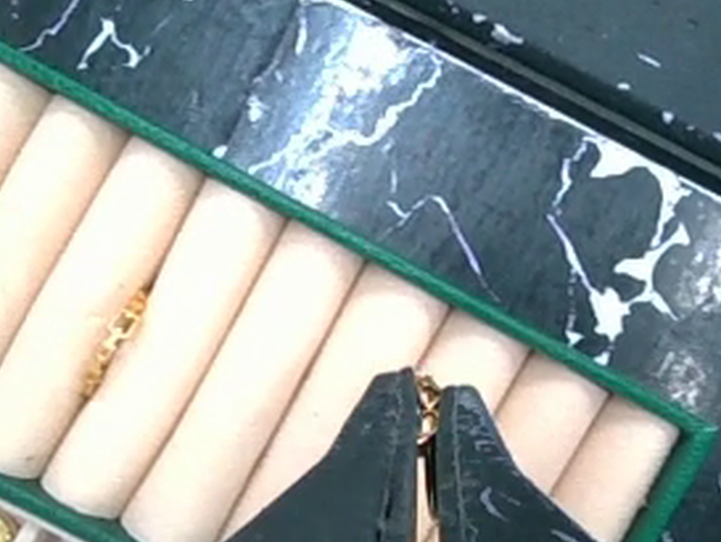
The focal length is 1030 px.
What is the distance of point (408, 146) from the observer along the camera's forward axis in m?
0.200

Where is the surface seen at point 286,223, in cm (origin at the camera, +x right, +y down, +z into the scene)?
(-1.3, -0.8, 18.4)

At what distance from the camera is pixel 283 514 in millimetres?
96

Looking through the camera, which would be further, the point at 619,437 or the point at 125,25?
the point at 125,25

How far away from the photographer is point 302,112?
0.201 meters

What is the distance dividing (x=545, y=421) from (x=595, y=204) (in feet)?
0.150

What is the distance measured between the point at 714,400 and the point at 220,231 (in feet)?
0.331

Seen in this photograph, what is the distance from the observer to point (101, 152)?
0.184 meters

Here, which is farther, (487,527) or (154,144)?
(154,144)

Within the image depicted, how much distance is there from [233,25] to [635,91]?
0.079 m

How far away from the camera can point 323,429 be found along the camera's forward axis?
18.5 cm

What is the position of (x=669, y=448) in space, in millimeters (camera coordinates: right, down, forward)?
(55, 32, 180)

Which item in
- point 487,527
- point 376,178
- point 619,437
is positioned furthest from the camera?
point 376,178

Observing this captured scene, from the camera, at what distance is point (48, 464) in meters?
0.187

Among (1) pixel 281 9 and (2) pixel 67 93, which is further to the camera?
(1) pixel 281 9

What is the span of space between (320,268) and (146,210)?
0.032 meters

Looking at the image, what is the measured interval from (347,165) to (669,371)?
7.5 cm

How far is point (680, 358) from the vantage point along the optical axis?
0.198 m

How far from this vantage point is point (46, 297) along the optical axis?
0.603 feet

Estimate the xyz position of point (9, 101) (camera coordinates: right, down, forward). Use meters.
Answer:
(-0.060, -0.029, 0.183)

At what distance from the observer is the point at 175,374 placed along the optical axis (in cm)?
18.3

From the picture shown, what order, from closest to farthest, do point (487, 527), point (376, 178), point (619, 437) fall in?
1. point (487, 527)
2. point (619, 437)
3. point (376, 178)

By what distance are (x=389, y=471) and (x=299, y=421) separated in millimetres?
81
